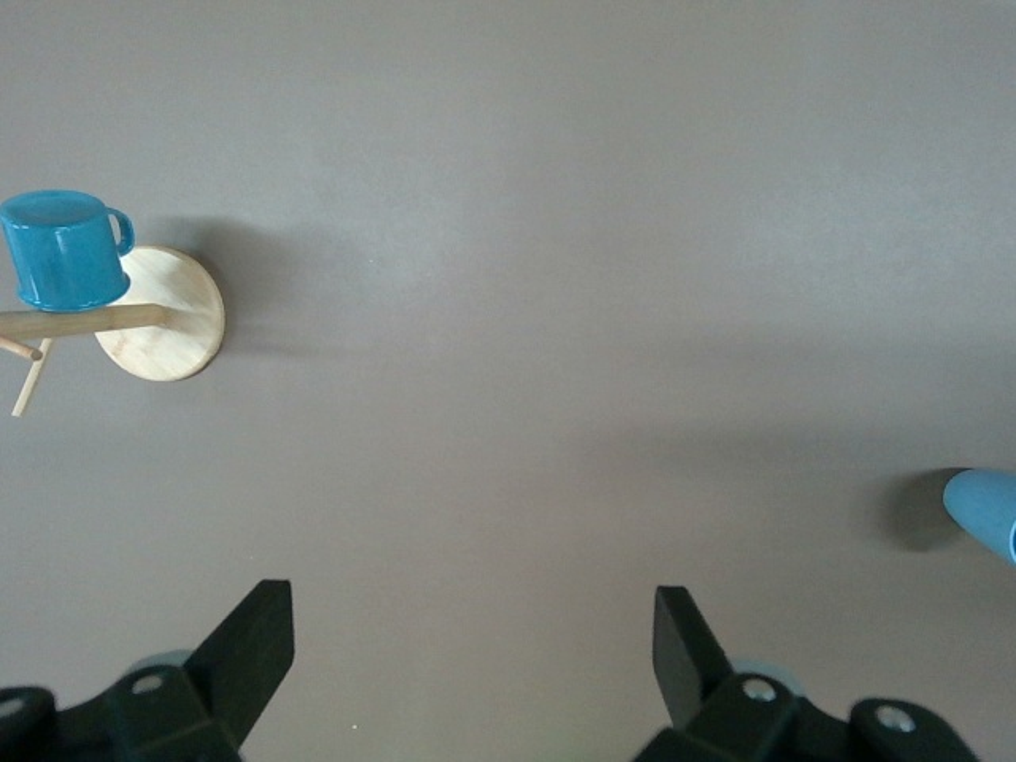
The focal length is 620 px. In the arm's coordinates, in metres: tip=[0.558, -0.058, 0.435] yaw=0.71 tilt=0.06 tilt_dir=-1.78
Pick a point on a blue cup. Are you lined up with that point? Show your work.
Blue cup: pixel (57, 230)
Spot straight below the gripper: (523, 396)
Error right in the picture ≈ -0.324 m
Error up in the picture ≈ 0.145 m
Picture right, in the arm's axes = (cos(yaw), sin(yaw)) = (cos(0.71), sin(0.71)) = (0.758, 0.652)
Picture up, in the arm's axes = (-sin(yaw), cos(yaw)) = (-0.652, 0.758)
Move = error right × picture right + error up × picture up = -0.324 × (0.758, 0.652) + 0.145 × (-0.652, 0.758) = (-0.340, -0.101) m
New position = tip + move = (0.558, -0.058) + (-0.340, -0.101) = (0.218, -0.159) m
Length of the move = √((-0.340)² + (-0.101)²) = 0.355 m
Lined up (within 0.02 m)? 0.355 ≥ 0.02, so no
